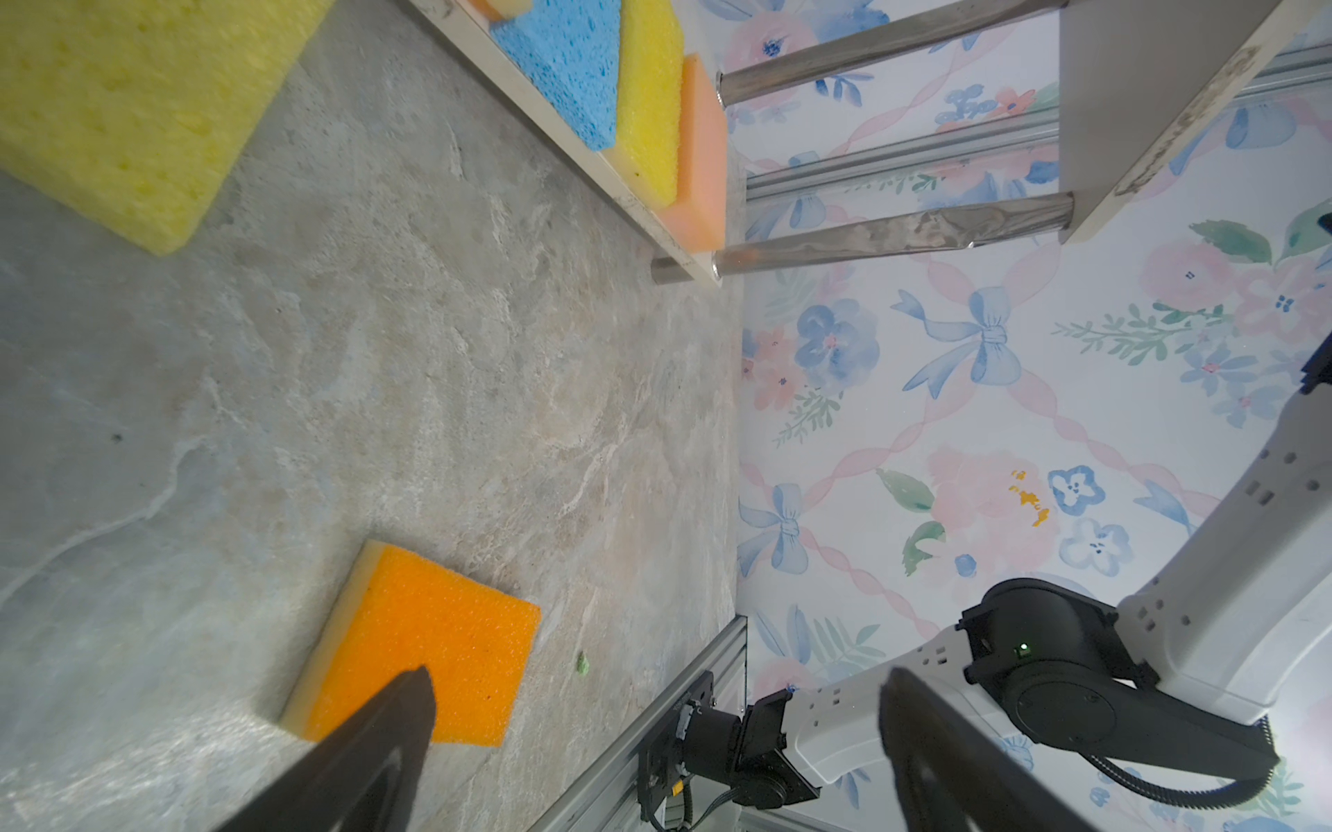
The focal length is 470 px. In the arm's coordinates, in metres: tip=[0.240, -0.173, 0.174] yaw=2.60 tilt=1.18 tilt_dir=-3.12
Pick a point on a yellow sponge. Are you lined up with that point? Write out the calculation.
Yellow sponge: pixel (136, 84)
Spot straight below the gripper: (231, 593)
Gap right in the picture ≈ -0.034 m
Gap up in the picture ≈ 0.144 m
Picture right, in the arm's axes = (cos(yaw), sin(yaw)) = (cos(2.60), sin(2.60)) = (-0.857, 0.516)
Picture up, in the arm's axes = (-sin(yaw), cos(yaw)) = (-0.516, -0.857)
Move = gap right × picture right + gap up × picture up = -0.034 × (-0.857, 0.516) + 0.144 × (-0.516, -0.857) = (-0.045, -0.141) m
Goal = tip + move = (0.240, -0.173) + (-0.045, -0.141) = (0.195, -0.314) m
Distance to move = √((-0.045)² + (-0.141)²) = 0.148 m
Lined up (within 0.02 m)? 0.148 ≥ 0.02, so no
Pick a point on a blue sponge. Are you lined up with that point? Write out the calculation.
Blue sponge: pixel (562, 41)
Spot straight below the gripper: (231, 593)
Gap right in the picture ≈ 0.075 m
Gap up in the picture ≈ 0.217 m
Picture right, in the arm's axes = (cos(yaw), sin(yaw)) = (cos(2.60), sin(2.60)) = (-0.857, 0.516)
Picture up, in the arm's axes = (-sin(yaw), cos(yaw)) = (-0.516, -0.857)
Move = gap right × picture right + gap up × picture up = 0.075 × (-0.857, 0.516) + 0.217 × (-0.516, -0.857) = (-0.176, -0.147) m
Goal = tip + move = (0.240, -0.173) + (-0.176, -0.147) = (0.064, -0.320) m
Distance to move = √((-0.176)² + (-0.147)²) = 0.229 m
Lined up (within 0.02 m)? 0.229 ≥ 0.02, so no
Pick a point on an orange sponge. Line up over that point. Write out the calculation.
Orange sponge: pixel (413, 616)
Spot straight below the gripper: (231, 593)
Gap right in the picture ≈ 0.061 m
Gap up in the picture ≈ -0.023 m
Picture right, in the arm's axes = (cos(yaw), sin(yaw)) = (cos(2.60), sin(2.60)) = (-0.857, 0.516)
Picture up, in the arm's axes = (-sin(yaw), cos(yaw)) = (-0.516, -0.857)
Move = gap right × picture right + gap up × picture up = 0.061 × (-0.857, 0.516) + (-0.023) × (-0.516, -0.857) = (-0.040, 0.051) m
Goal = tip + move = (0.240, -0.173) + (-0.040, 0.051) = (0.200, -0.122) m
Distance to move = √((-0.040)² + 0.051²) = 0.065 m
Lined up to begin with (within 0.02 m)? 0.065 ≥ 0.02, so no
